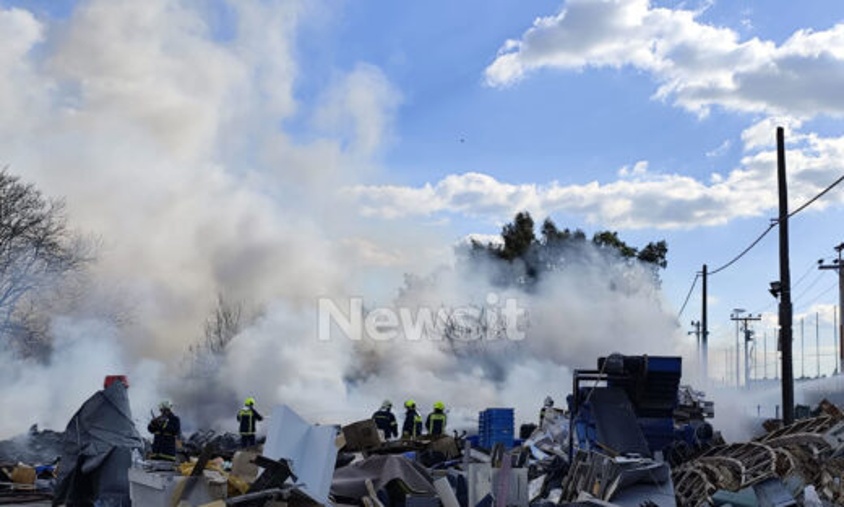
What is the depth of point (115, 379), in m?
12.023
